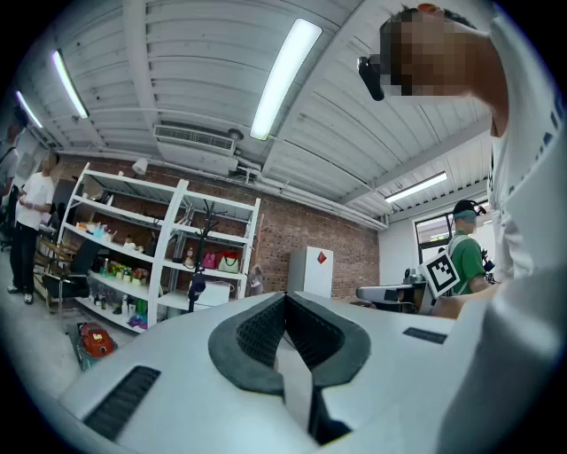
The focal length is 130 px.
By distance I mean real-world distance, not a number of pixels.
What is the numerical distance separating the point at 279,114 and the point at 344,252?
3.051 metres

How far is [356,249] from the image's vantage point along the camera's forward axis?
3291 millimetres

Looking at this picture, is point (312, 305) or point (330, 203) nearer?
point (312, 305)

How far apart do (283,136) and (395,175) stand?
1.988m

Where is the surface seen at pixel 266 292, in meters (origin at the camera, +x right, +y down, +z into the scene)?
(-0.304, 1.141, 2.156)

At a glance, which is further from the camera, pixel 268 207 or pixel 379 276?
pixel 379 276

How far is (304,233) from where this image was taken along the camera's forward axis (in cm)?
274.4

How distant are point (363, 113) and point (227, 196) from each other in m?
2.424

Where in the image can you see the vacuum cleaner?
[94, 339]

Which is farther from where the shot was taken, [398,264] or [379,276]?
[379,276]

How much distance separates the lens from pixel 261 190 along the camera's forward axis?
2464mm

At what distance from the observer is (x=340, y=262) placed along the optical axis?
2.956 m

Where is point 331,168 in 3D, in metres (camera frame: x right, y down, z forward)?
(0.869, -1.052, 2.250)

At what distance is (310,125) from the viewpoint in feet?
4.989

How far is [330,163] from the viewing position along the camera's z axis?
2065 mm

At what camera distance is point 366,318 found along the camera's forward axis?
63 millimetres

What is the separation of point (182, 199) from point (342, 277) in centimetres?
346.2

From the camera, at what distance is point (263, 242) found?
235.6cm
